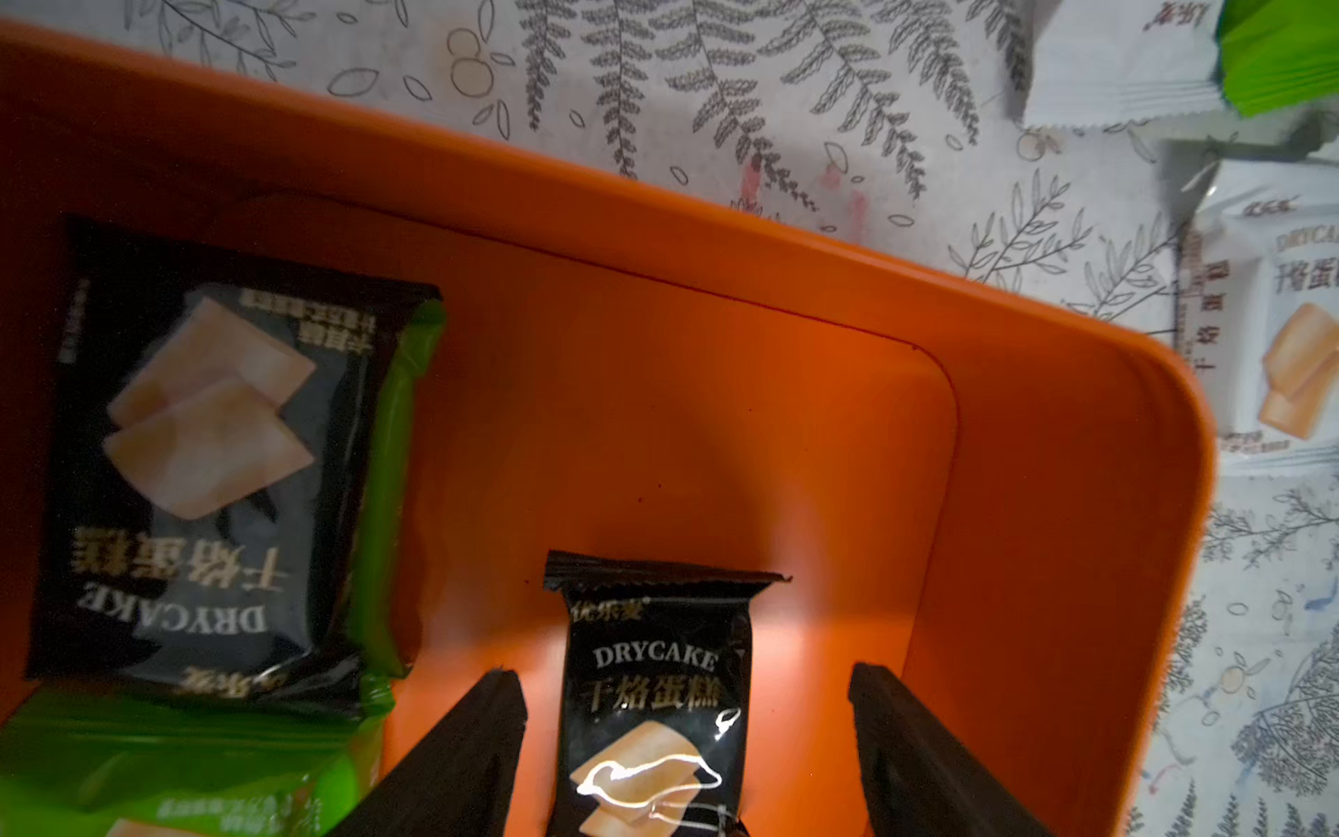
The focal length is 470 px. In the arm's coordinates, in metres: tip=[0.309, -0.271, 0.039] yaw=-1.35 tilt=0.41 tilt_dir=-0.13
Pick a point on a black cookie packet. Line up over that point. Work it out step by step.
Black cookie packet: pixel (653, 723)
Going straight down, the gripper lands at: (672, 660)
Error right in the picture ≈ -0.004 m
Error up in the picture ≈ -0.014 m
Picture right, in the arm's axes = (cos(yaw), sin(yaw)) = (cos(-1.35), sin(-1.35)) = (0.219, -0.976)
Picture up, in the arm's axes = (-sin(yaw), cos(yaw)) = (0.976, 0.219)
Move = error right × picture right + error up × picture up = -0.004 × (0.219, -0.976) + (-0.014) × (0.976, 0.219) = (-0.015, 0.001) m
Goal = tip + move = (0.309, -0.271) + (-0.015, 0.001) = (0.294, -0.270) m
Distance to move = √((-0.015)² + 0.001²) = 0.015 m
Lined up to begin with (within 0.02 m)? 0.015 < 0.02, so yes
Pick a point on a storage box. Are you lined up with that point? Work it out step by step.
Storage box: pixel (1051, 507)
Going straight down, the gripper lands at: (672, 660)
Error right in the picture ≈ 0.072 m
Error up in the picture ≈ 0.034 m
Picture right, in the arm's axes = (cos(yaw), sin(yaw)) = (cos(-1.35), sin(-1.35)) = (0.219, -0.976)
Picture up, in the arm's axes = (-sin(yaw), cos(yaw)) = (0.976, 0.219)
Move = error right × picture right + error up × picture up = 0.072 × (0.219, -0.976) + 0.034 × (0.976, 0.219) = (0.049, -0.063) m
Goal = tip + move = (0.309, -0.271) + (0.049, -0.063) = (0.358, -0.334) m
Distance to move = √(0.049² + (-0.063)²) = 0.080 m
Lined up (within 0.02 m)? 0.080 ≥ 0.02, so no
